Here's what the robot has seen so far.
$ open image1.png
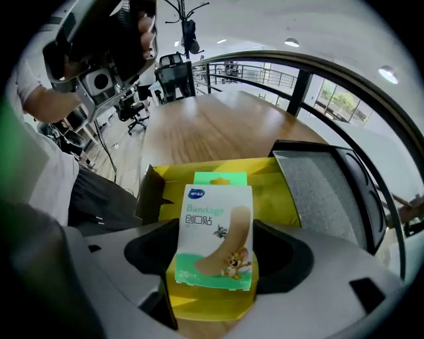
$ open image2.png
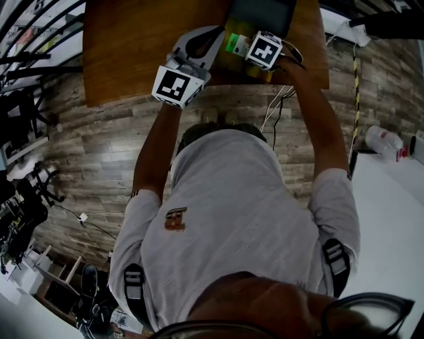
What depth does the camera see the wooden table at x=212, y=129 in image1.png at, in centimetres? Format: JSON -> {"estimate_cm": 29}
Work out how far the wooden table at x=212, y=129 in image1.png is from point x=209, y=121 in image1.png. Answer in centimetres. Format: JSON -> {"estimate_cm": 5}
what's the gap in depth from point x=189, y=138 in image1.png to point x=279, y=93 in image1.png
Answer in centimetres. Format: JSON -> {"estimate_cm": 14}
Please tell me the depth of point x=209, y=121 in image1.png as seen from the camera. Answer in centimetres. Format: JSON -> {"estimate_cm": 31}
